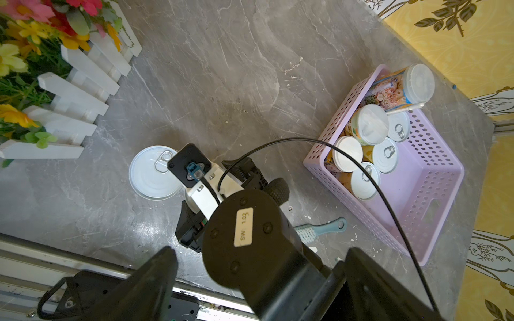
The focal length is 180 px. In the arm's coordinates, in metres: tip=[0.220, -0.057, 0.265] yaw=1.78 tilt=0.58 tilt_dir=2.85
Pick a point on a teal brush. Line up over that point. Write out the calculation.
Teal brush: at (309, 231)
Going straight down, the gripper lands at: (254, 250)
Gap right in the picture ≈ 0.193 m
Gap up in the picture ≈ -0.093 m (measured in the arm's xy plane; from this camera angle, the point appears above the landing spot)
Picture right, in the arm's axes = (cos(yaw), sin(yaw)) = (cos(1.78), sin(1.78)) = (-0.208, 0.978)
Picture up, in the arm's axes = (-sin(yaw), cos(yaw)) = (-0.978, -0.208)
Move = gap right · picture right + gap up · picture up = 0.193 · (-0.208, 0.978) + (-0.093) · (-0.978, -0.208) = (0.051, 0.208) m
New position = tip + move = (0.220, -0.057) + (0.051, 0.208) = (0.271, 0.151) m
Length of the move = √(0.051² + 0.208²) = 0.214 m
Lined up before moving (within 0.02 m)? 0.214 ≥ 0.02, so no
